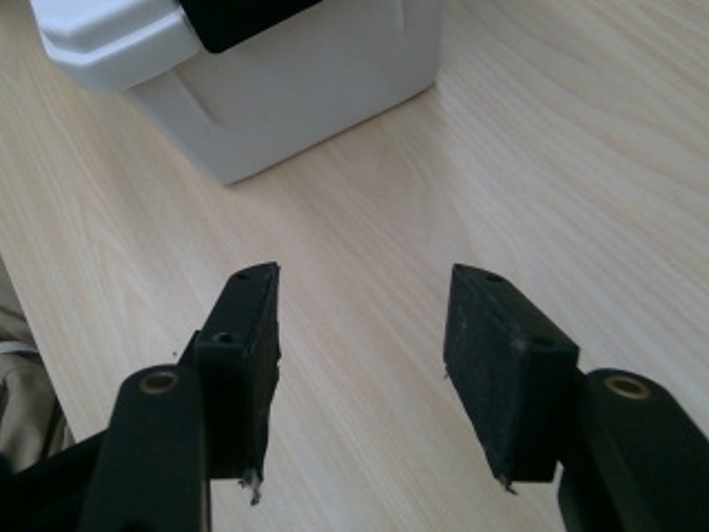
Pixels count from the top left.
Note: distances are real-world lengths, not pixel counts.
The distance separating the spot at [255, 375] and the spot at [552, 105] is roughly 274 millimetres.
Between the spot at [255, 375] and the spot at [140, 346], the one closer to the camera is the spot at [255, 375].
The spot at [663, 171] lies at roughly 268 millimetres from the camera.
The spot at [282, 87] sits 240 millimetres from the camera.
